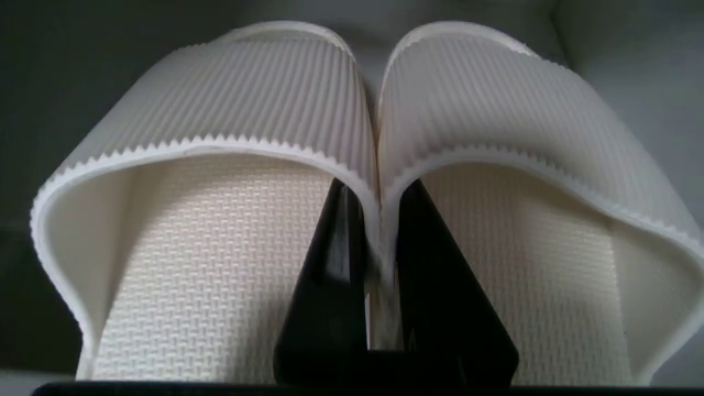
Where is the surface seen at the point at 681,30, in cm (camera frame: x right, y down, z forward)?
(13.6, -6.8, 14.5)

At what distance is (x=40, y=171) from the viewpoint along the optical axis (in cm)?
18.3

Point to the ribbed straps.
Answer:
[220, 143]

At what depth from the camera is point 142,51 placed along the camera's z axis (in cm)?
22.1

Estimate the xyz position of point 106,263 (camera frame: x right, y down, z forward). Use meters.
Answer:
(-0.077, 0.021, 0.113)

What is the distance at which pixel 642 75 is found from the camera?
163mm

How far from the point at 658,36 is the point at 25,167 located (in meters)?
0.308

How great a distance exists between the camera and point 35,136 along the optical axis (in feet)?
0.618

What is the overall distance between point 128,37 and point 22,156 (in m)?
0.093

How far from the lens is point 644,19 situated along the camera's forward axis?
0.164 metres

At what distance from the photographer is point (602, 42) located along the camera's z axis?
19.2cm

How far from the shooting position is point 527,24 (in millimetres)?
247

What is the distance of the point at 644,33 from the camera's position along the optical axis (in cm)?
16.4
